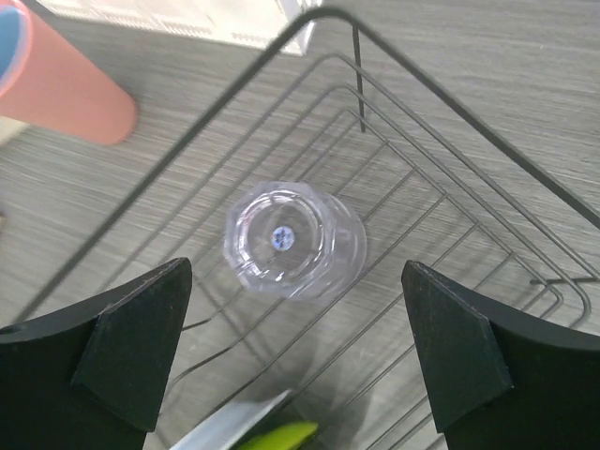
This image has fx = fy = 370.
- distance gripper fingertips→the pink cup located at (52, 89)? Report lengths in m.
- 0.258 meters
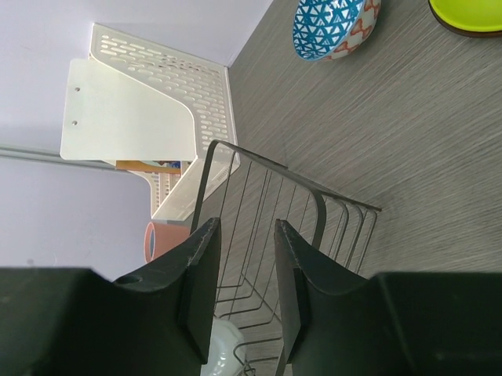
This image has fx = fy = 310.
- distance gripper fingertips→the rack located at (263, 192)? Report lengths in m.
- 0.362 meters
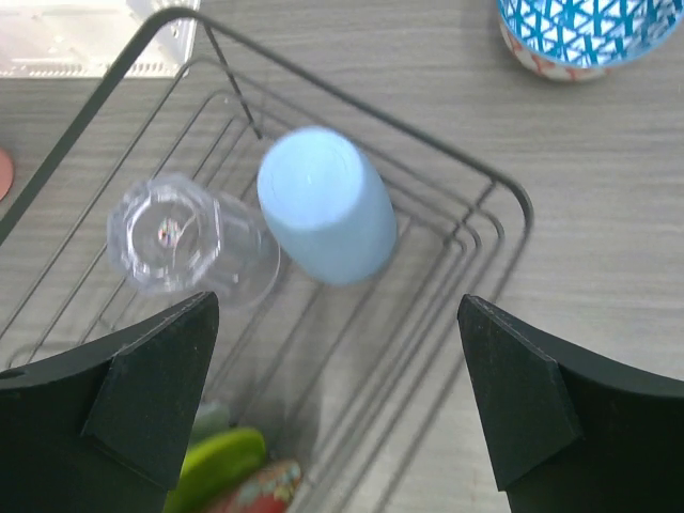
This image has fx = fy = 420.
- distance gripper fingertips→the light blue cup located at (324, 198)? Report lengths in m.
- 0.064 meters
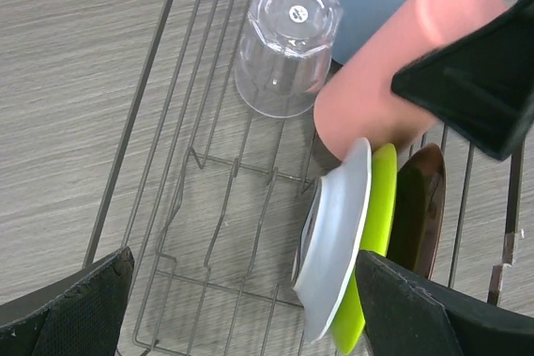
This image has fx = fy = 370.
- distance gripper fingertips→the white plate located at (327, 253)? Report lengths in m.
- 0.081 meters
